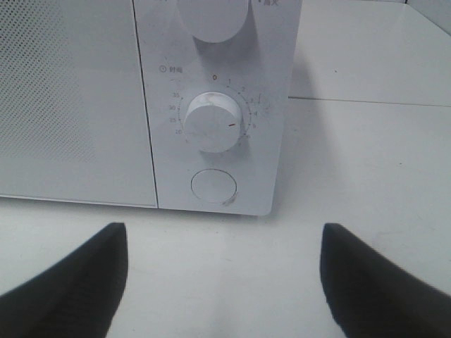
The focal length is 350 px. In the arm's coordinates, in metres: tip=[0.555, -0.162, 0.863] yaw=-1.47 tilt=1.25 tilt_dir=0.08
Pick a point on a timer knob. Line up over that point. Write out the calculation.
Timer knob: pixel (213, 122)
Going straight down, the gripper lands: below the picture
Gap right in the picture ≈ -0.005 m
Gap up in the picture ≈ 0.110 m
Picture right, in the arm's axes = (cos(yaw), sin(yaw)) = (cos(-1.47), sin(-1.47)) = (0.101, -0.995)
Picture up, in the arm's axes = (-sin(yaw), cos(yaw)) = (0.995, 0.101)
Move = gap right × picture right + gap up × picture up = -0.005 × (0.101, -0.995) + 0.110 × (0.995, 0.101) = (0.109, 0.016) m
Goal = tip + move = (0.555, -0.162) + (0.109, 0.016) = (0.664, -0.146) m
Length of the move = √(0.109² + 0.016²) = 0.110 m
Lined up already (within 0.02 m)? 0.110 ≥ 0.02, so no
